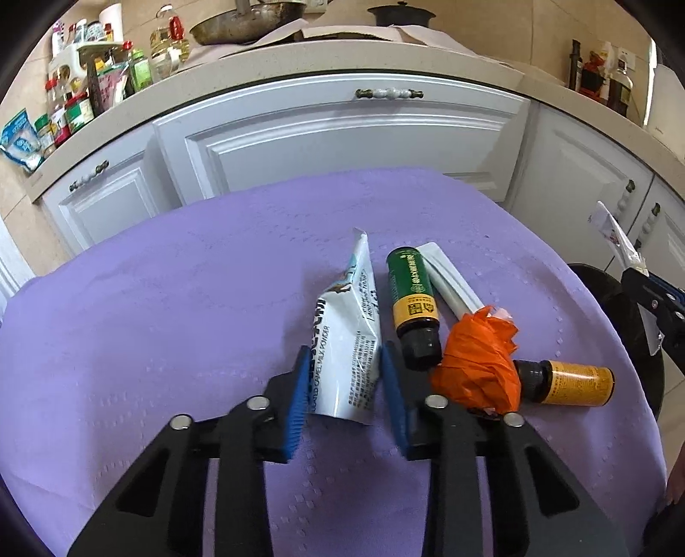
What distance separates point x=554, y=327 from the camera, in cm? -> 13.1 cm from the camera.
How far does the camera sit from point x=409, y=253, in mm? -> Looks like 150 mm.
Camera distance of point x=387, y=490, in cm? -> Roughly 8.7 cm from the viewpoint.
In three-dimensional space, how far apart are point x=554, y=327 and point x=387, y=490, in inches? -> Estimated: 5.5 in.
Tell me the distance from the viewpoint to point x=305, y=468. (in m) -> About 0.095 m from the camera.
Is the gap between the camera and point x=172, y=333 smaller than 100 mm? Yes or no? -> no
